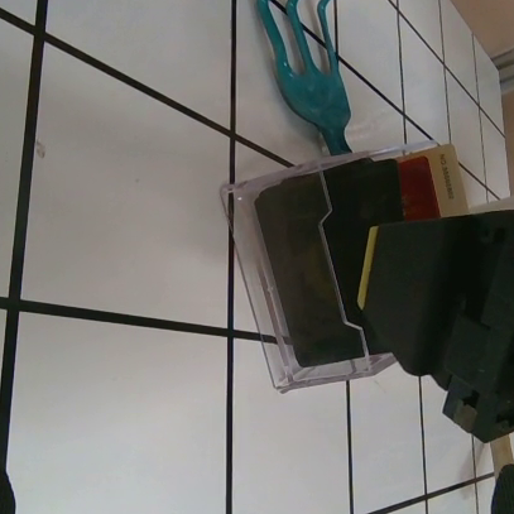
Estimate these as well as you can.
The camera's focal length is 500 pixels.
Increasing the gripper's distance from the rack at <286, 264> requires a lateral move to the left.
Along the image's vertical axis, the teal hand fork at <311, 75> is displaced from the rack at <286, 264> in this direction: up.
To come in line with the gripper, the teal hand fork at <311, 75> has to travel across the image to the left.
